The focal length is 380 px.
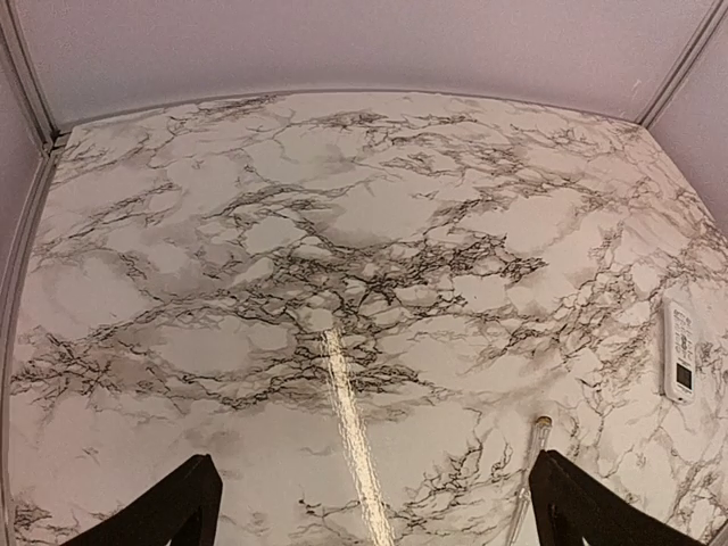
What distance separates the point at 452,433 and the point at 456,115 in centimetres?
43.5

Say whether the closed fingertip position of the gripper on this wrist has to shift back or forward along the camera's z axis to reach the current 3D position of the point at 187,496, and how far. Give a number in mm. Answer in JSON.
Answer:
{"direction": "back", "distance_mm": 19}

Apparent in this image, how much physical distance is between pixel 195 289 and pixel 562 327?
1.152 ft

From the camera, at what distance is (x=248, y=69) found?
461 millimetres

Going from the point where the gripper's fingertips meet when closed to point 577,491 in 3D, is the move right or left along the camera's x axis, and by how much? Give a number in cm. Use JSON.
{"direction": "right", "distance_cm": 4.4}

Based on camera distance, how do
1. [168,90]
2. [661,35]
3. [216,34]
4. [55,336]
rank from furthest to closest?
[661,35], [168,90], [216,34], [55,336]

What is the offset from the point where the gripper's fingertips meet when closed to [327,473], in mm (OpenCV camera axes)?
(-33, 86, 160)

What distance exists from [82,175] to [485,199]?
47.8 cm

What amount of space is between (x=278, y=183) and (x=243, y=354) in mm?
187

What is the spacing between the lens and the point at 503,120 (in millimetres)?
538

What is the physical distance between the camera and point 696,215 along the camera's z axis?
553mm

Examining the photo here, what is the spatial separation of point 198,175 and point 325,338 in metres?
0.23

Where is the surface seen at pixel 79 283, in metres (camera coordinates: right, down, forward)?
(-0.273, 0.003, 0.287)

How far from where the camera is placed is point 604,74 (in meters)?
0.59

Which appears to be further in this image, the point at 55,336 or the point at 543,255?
the point at 543,255

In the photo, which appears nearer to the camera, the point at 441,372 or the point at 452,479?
the point at 452,479

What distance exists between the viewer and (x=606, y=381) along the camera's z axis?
0.33 m

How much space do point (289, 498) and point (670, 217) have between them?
0.69 metres

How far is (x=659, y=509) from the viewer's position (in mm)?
262

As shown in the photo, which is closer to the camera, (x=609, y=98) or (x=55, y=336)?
(x=55, y=336)

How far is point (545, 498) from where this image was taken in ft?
0.27

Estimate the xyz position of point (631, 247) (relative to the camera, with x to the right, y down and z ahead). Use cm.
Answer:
(35.9, -4.5, 44.5)

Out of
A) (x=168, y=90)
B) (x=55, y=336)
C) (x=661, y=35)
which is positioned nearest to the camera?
(x=55, y=336)

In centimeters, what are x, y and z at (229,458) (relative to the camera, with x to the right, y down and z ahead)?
(-10.3, 12.9, 24.5)

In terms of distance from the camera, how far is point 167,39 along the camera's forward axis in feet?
1.25

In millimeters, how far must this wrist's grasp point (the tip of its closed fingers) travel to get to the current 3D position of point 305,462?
186

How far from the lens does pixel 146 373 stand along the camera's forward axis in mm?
263
